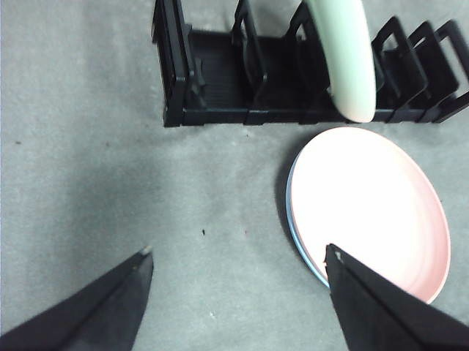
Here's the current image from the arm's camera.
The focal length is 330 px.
Would the pink plate at pixel (360, 197) be cut away before the middle if you cropped the photo bit by bit from its right side?
=> yes
Which side border of the image, left or right, has more space between it and the pink plate at pixel (360, 197)?
=> left
